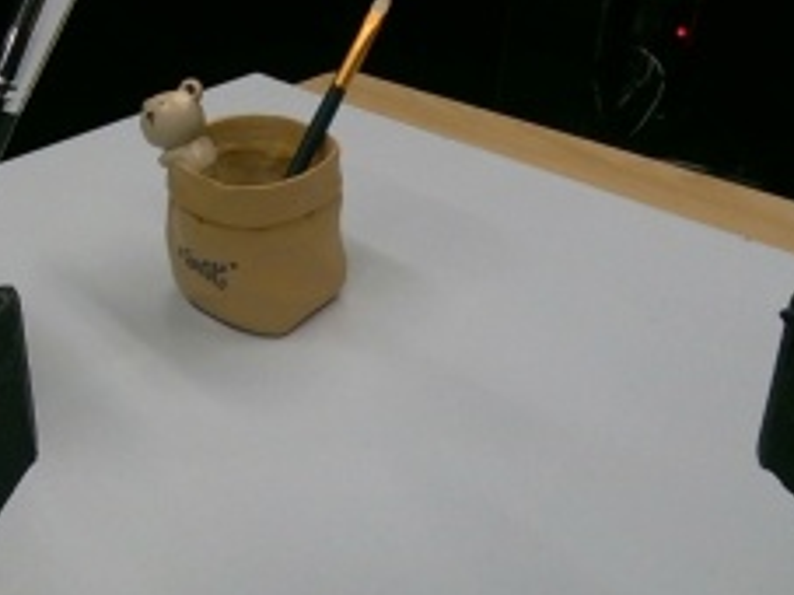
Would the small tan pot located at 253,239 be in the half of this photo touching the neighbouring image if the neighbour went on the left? yes
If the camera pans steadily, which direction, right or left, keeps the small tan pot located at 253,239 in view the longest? left
